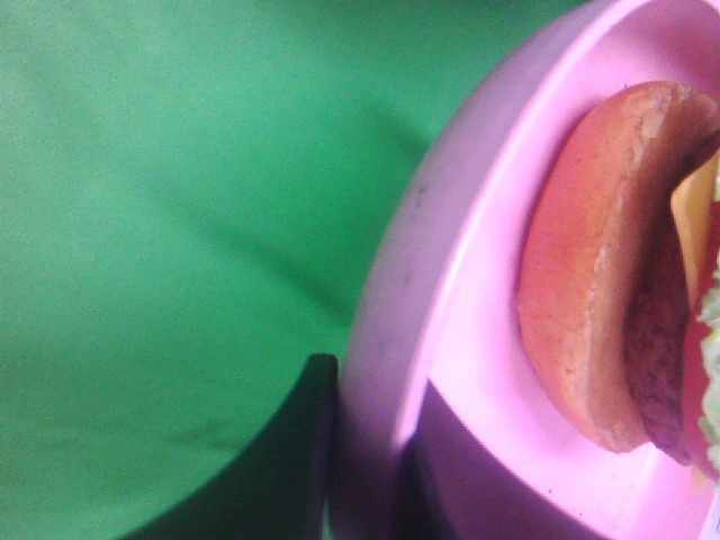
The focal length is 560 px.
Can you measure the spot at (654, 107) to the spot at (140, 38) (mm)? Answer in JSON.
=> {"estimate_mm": 162}
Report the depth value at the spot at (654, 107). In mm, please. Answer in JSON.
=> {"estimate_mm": 142}
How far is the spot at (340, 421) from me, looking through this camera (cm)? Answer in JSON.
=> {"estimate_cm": 9.5}
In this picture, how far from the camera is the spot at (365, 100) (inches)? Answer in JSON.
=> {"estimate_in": 10.1}
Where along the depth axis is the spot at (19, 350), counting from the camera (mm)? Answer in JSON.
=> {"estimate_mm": 190}
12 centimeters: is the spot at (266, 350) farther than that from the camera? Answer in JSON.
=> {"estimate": true}
